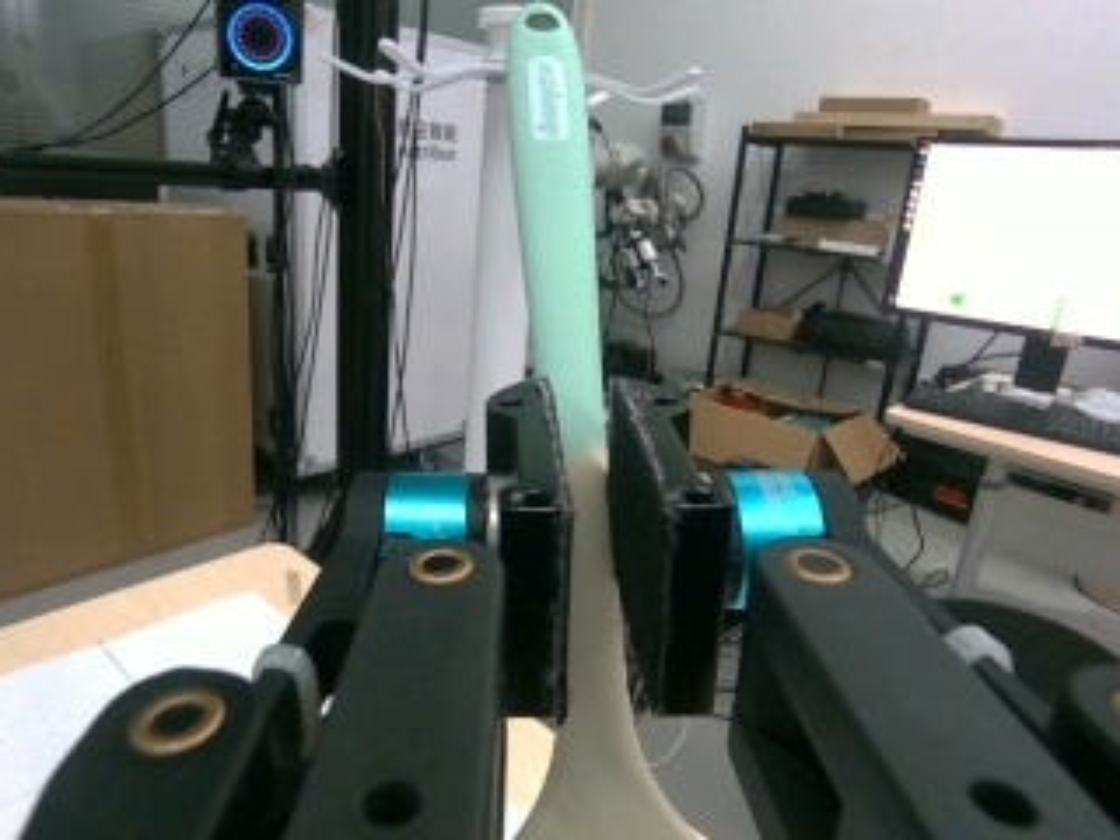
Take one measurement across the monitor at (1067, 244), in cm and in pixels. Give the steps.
True size ~ 35.7 cm
Edges: (1067, 141), (1067, 348)
Size in the image = 348 - 141 = 207 px
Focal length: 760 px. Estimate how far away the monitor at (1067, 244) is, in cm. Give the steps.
Depth = focal length * true size / size in the image = 760 * 35.7 / 207 = 131.1 cm
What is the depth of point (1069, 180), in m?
1.305
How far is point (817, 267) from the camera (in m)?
2.905
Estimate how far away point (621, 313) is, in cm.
344.2
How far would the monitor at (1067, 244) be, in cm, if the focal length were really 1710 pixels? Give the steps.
Depth = focal length * true size / size in the image = 1710 * 35.7 / 207 = 294.9 cm
